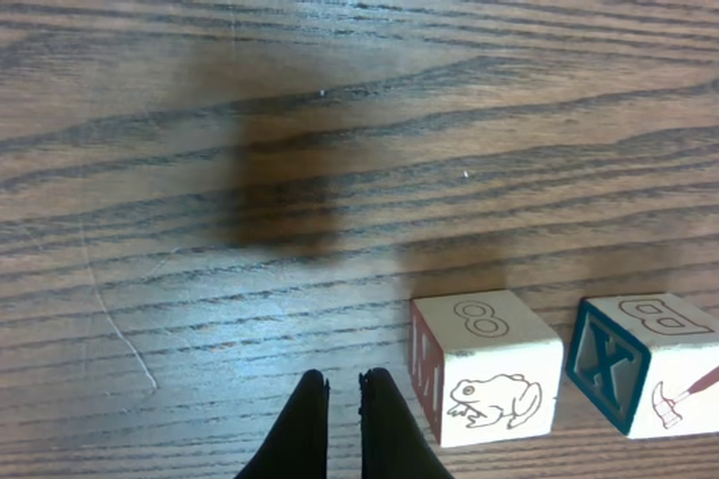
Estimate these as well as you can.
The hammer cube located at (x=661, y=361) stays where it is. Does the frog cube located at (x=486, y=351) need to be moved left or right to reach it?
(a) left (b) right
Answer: (b) right
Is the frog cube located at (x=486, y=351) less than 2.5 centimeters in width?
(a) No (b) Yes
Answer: (a) No
